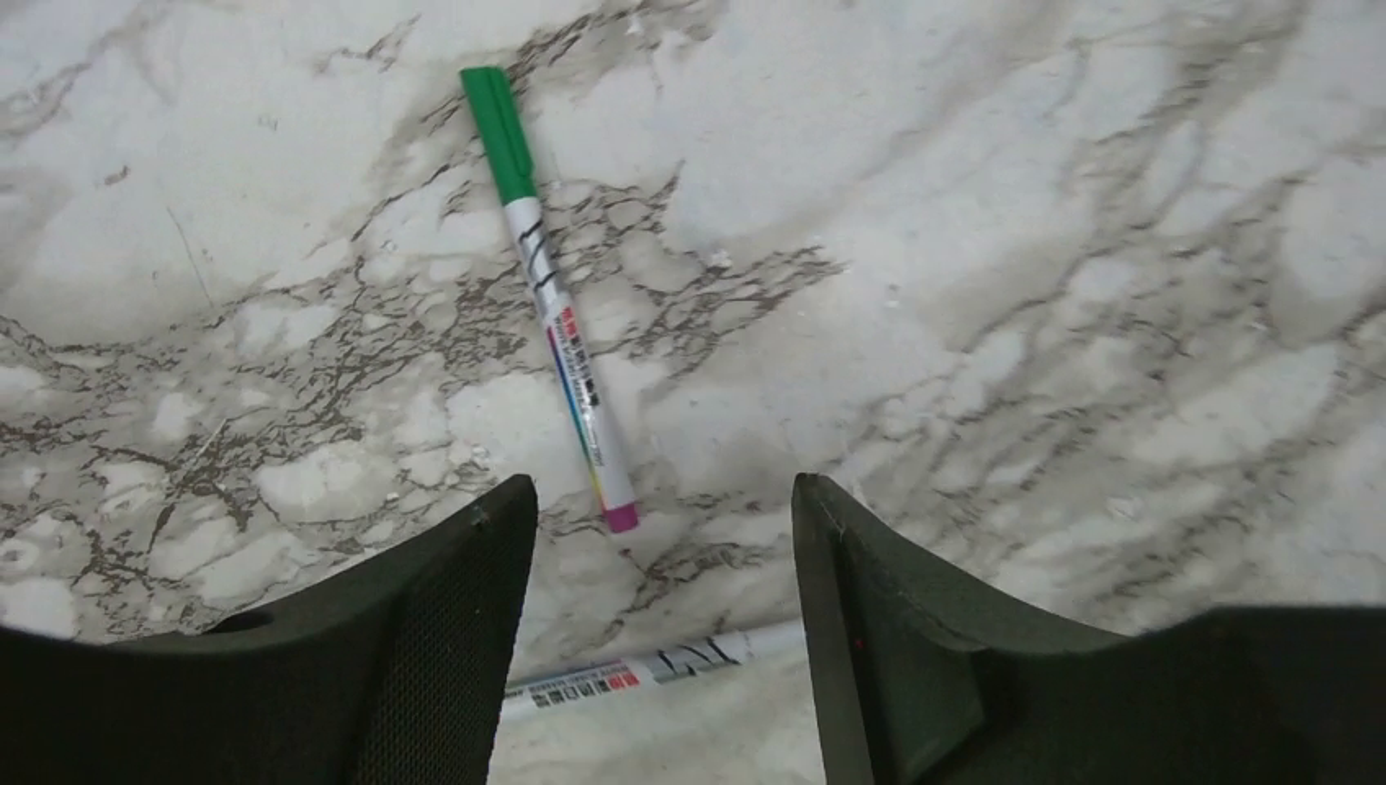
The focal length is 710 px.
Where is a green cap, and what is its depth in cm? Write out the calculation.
Pixel: (482, 80)
Edges: (479, 67), (523, 197)
Size in the image = √((523 − 479)² + (197 − 67)²) = 137 px
Physical size ≈ 3.9 cm
Distance = focal length × physical size / size in the image = 710 × 3.9 / 137 = 20.2 cm
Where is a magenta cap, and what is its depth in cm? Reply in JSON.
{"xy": [623, 519], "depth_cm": 20.5}
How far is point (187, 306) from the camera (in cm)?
20.6
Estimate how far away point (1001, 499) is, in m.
0.218
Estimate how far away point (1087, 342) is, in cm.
22.0
